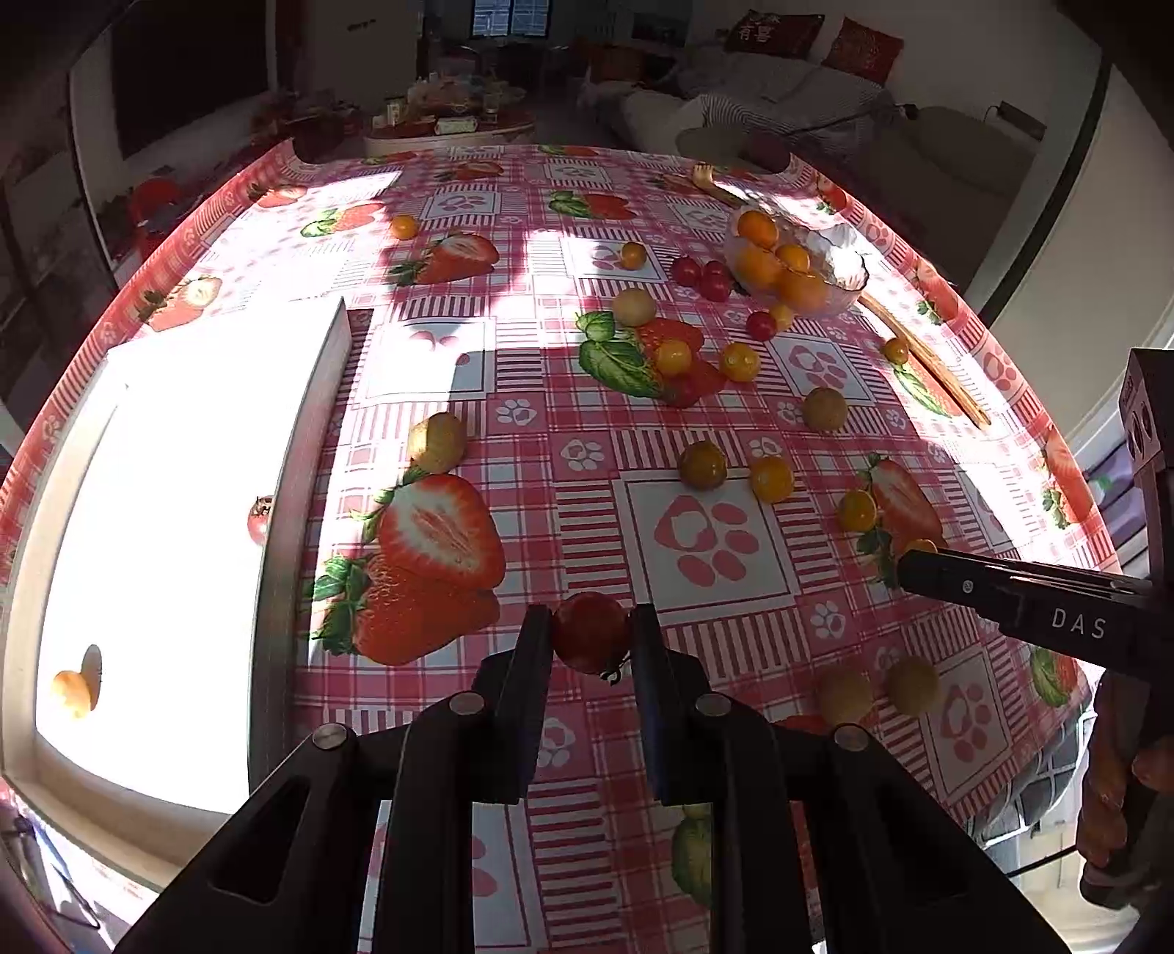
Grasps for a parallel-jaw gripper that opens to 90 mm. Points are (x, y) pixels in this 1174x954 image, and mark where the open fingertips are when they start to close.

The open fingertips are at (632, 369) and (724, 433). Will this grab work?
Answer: Yes

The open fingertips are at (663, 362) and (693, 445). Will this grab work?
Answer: No

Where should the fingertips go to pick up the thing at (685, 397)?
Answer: [[644, 383], [715, 411]]

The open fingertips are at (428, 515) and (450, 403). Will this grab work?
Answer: Yes

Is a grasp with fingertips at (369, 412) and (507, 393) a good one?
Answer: No

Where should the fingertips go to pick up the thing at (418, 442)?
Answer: [[389, 467], [490, 441]]

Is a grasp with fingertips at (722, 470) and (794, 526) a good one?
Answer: No

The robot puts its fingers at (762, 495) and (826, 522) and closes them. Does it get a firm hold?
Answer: No

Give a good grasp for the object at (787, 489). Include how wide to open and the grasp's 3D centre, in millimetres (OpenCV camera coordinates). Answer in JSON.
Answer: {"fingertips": [[731, 461], [801, 517]], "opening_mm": 43, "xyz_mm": [84, -6, 205]}

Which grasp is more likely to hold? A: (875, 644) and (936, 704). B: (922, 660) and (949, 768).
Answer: A

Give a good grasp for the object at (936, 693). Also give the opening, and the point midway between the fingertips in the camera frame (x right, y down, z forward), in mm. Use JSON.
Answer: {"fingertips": [[893, 639], [910, 738]], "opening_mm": 48, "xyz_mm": [141, 85, 156]}

